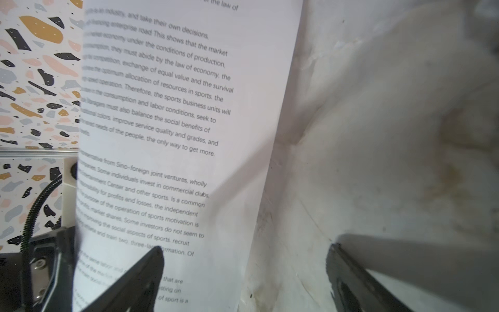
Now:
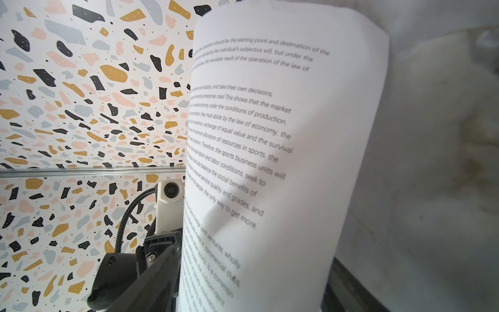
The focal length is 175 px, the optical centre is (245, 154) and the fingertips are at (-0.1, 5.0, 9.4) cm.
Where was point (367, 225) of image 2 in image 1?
[325, 232]
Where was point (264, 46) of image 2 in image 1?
out of view
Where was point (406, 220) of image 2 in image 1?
[367, 231]
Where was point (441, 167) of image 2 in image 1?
[413, 172]
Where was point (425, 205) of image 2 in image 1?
[390, 216]
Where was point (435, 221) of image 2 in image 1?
[400, 237]
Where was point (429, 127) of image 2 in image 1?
[404, 121]
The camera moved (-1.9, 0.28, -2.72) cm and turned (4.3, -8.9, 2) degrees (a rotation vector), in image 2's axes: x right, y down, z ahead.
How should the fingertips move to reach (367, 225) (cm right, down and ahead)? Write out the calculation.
In image 1: (325, 232)
Lens distortion: small
Without the rotation = (325, 232) rotated by (-4.3, 8.9, -2) degrees = (368, 253)
Shift in y = 253 - 225 = 28 px
Pixels from centre = 253 - 154 = 99 px
Depth = (focal length * move down - pixels from centre * move ahead) / shift = (175 * 0.28 - 99 * (-2.72)) / 28 = (49 - (-269.28)) / 28 = 318.28 / 28 = 11.4 cm
Right of the camera ~ 7.9 cm
Down from the camera ~ 4.3 cm
Offset = (right, down, depth) - fingertips = (7.9, 4.3, 11.4) - (-0.1, 5.0, 9.4) = (8.0, -0.7, 2.0) cm
Would the fingertips close on that exact spot? no
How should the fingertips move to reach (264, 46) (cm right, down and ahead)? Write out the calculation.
In image 1: out of view, so can't triangulate
Depth by eye ~ 8.4 cm
Right of the camera ~ 0.9 cm
Down from the camera ~ -4.8 cm
Offset = (right, down, depth) - fingertips = (0.9, -4.8, 8.4) - (-0.1, 5.0, 9.4) = (1.0, -9.8, -1.0) cm
Would the fingertips close on that exact spot? no
